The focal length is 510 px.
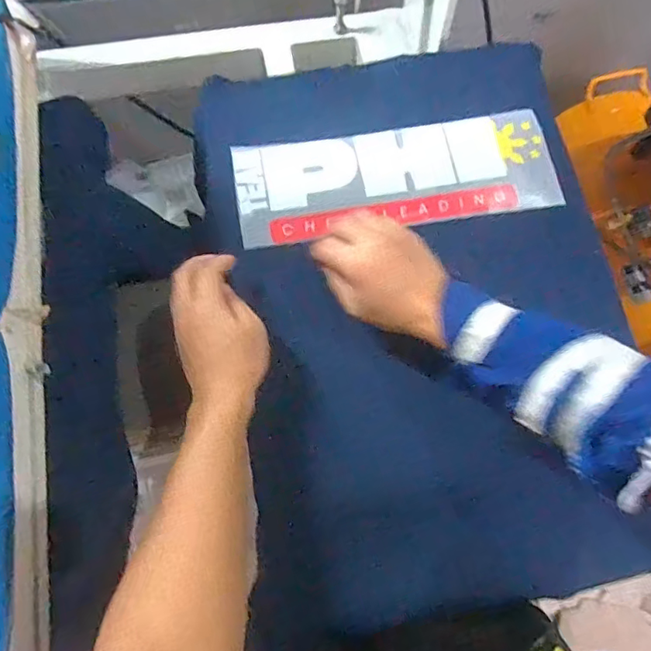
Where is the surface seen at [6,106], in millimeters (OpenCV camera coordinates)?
(-272, -187, 464)

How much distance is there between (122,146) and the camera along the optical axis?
1.105 metres

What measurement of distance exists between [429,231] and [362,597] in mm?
364

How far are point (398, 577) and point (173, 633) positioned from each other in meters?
0.232

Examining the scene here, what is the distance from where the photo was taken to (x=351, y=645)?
43.3cm

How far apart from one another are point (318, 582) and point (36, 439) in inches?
10.31

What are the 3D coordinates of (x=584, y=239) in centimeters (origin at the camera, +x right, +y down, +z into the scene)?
(28.0, -9.1, 54.4)

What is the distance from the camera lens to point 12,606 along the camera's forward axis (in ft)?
1.101

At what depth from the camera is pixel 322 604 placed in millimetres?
444

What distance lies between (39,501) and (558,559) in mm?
429

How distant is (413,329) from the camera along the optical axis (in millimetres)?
427

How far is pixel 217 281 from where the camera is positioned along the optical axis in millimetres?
461

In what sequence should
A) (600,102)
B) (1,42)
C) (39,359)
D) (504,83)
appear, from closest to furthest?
1. (39,359)
2. (1,42)
3. (504,83)
4. (600,102)

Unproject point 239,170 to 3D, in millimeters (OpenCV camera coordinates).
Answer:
(-91, -166, 571)

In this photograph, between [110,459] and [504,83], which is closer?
[110,459]

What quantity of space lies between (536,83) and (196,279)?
0.495 m

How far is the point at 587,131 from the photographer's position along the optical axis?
1092 mm

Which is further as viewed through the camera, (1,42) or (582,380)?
(1,42)

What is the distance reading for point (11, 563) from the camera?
13.52 inches

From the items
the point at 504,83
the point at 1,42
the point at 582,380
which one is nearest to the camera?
the point at 582,380

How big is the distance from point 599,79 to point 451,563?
40.99 inches

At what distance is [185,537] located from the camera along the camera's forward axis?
33.6 centimetres

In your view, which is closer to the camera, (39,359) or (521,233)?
(39,359)
